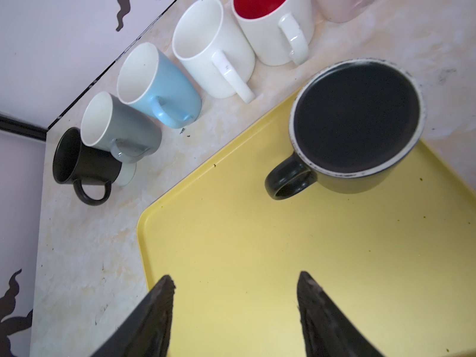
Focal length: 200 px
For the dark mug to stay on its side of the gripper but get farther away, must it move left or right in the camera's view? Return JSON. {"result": "right"}
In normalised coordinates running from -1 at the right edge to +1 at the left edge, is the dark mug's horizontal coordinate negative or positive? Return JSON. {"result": "negative"}
